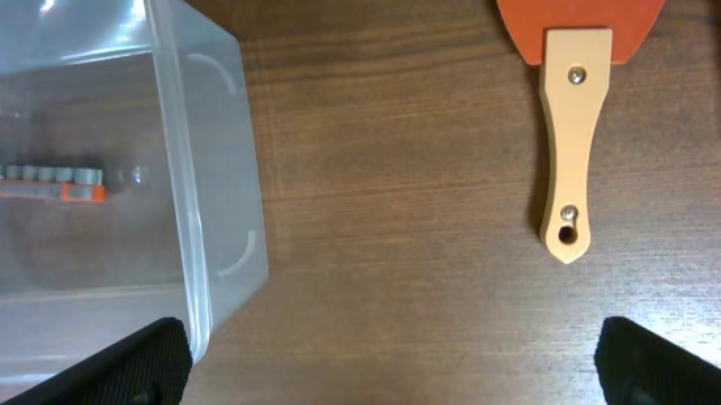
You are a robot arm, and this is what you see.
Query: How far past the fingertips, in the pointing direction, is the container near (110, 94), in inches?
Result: 8.5 in
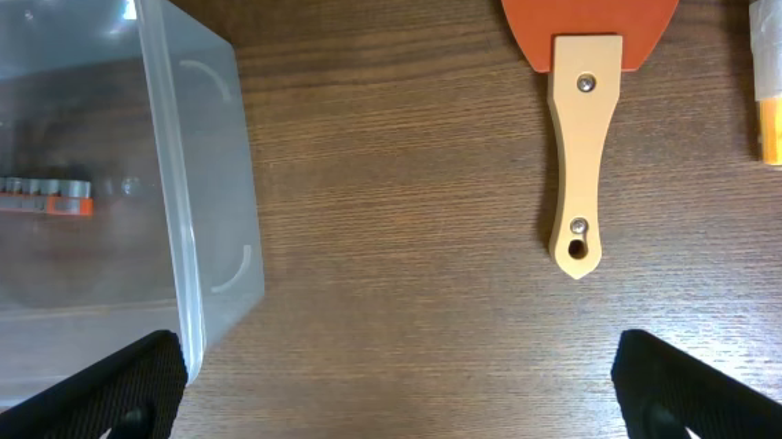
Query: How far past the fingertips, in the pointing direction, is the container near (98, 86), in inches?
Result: 8.6 in
